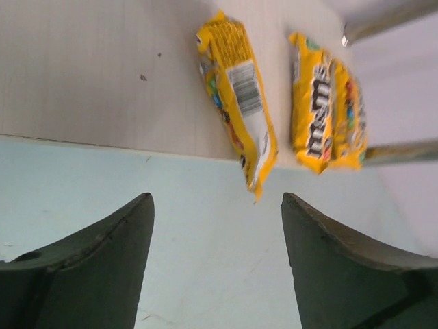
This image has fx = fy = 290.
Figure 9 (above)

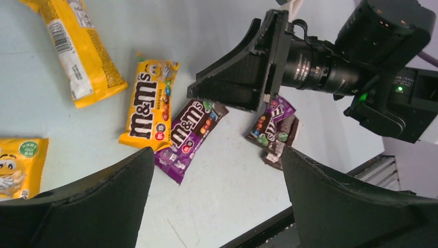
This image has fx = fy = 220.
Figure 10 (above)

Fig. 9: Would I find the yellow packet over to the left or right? Right
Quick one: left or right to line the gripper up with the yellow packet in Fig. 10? Left
